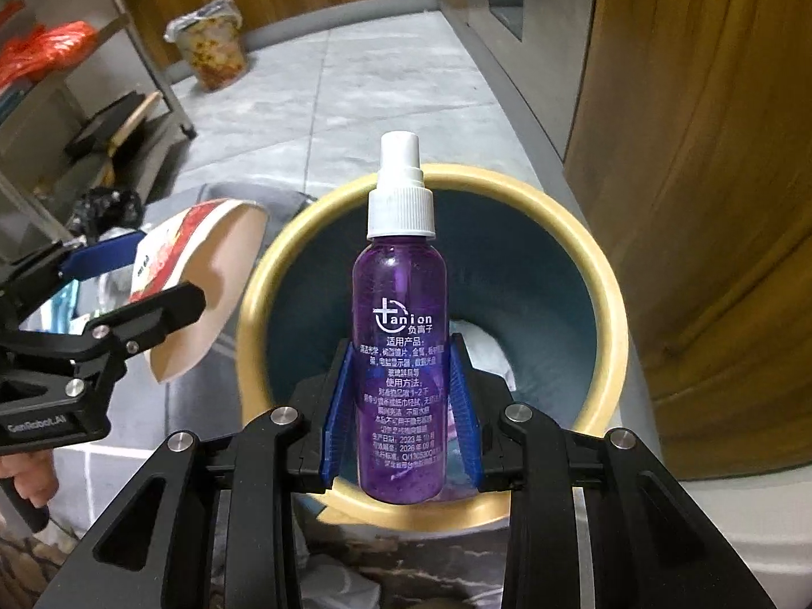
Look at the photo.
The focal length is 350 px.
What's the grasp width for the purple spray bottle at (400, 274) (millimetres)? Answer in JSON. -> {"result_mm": 29}
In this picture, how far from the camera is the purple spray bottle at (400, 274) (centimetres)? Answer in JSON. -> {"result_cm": 10.3}
